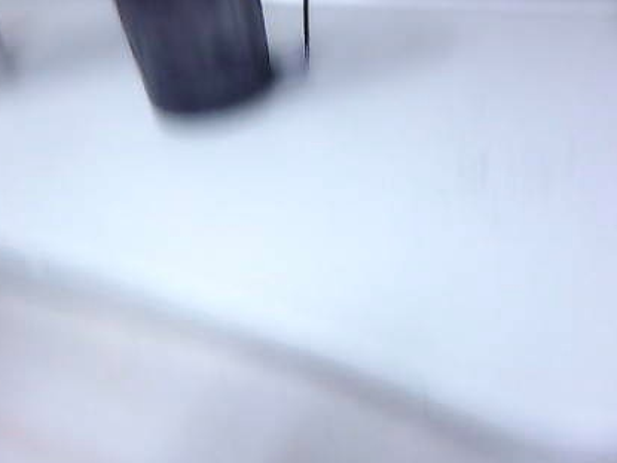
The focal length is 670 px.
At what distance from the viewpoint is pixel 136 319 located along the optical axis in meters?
0.329

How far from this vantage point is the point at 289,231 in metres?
0.290

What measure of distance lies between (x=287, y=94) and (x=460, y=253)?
166 millimetres

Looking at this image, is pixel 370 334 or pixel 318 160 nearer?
pixel 370 334

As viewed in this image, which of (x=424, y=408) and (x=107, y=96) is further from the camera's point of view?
(x=107, y=96)

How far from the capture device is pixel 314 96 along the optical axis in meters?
0.383

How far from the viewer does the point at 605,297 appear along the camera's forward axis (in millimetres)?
240

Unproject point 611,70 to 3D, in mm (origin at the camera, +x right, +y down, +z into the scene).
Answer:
(154, -82, 360)

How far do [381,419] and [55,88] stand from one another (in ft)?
1.002

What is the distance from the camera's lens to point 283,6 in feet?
1.619

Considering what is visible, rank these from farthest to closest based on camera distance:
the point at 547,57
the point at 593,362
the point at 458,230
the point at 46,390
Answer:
the point at 547,57
the point at 46,390
the point at 458,230
the point at 593,362

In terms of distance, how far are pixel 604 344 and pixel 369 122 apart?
170mm

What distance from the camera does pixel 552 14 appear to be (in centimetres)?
42.0

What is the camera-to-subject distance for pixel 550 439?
202 mm

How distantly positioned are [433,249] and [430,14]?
232mm

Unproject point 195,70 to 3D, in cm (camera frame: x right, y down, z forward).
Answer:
(-5.9, -8.3, 35.1)

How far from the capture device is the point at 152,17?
327mm

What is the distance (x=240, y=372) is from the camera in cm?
30.0

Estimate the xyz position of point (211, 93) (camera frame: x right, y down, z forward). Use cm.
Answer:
(-5.2, -7.4, 36.3)

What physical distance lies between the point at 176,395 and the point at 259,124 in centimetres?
15.2

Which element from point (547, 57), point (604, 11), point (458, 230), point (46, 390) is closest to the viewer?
point (458, 230)

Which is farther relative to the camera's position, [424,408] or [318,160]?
[318,160]

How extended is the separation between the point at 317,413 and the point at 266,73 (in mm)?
198
